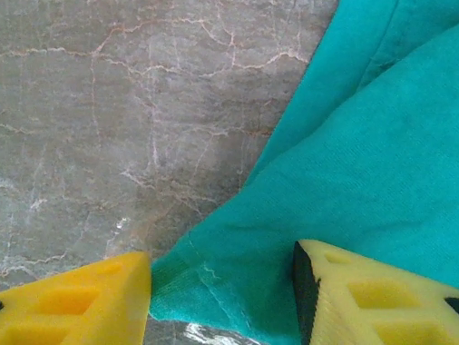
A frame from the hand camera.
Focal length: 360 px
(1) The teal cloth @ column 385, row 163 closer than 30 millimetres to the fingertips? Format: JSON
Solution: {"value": false}
